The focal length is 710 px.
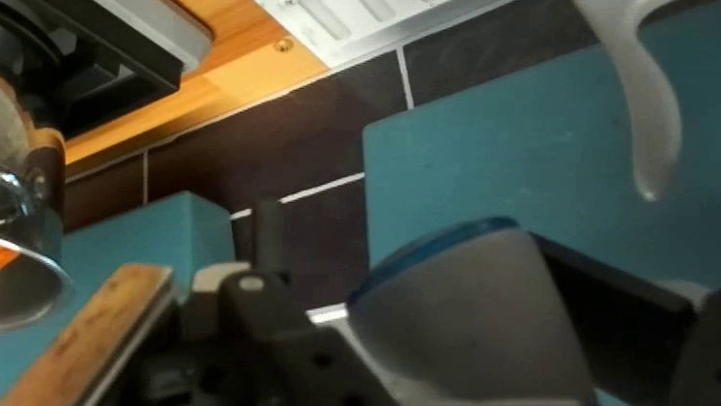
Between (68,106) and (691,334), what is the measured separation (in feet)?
0.703

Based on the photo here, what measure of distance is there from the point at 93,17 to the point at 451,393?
0.160 m

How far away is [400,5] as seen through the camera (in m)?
0.258

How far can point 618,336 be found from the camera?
0.351 feet

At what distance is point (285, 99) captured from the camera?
295 mm

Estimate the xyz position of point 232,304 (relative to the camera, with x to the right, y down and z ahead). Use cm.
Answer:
(-2.1, 1.7, 11.6)

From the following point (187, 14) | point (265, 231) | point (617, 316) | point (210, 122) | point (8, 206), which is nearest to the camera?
point (617, 316)

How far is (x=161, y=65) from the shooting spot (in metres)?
0.239

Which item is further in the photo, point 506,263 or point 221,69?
point 221,69

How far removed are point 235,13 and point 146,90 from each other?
0.043 metres

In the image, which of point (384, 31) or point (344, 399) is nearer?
point (344, 399)

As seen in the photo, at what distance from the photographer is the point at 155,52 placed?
237mm

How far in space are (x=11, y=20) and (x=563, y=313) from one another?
0.173 meters

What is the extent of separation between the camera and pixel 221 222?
0.294 m

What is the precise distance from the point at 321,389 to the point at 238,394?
2.1cm

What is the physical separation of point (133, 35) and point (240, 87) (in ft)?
0.217

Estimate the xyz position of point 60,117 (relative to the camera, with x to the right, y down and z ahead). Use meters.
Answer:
(-0.111, -0.032, 0.251)

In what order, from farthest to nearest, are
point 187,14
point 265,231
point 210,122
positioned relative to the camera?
point 210,122 → point 187,14 → point 265,231

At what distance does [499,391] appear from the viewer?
12.6cm

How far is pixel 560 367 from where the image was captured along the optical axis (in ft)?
0.420

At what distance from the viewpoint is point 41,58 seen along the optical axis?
0.220m

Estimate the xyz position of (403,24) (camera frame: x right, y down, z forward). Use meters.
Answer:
(0.016, -0.067, 0.268)

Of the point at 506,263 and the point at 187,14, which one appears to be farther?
the point at 187,14
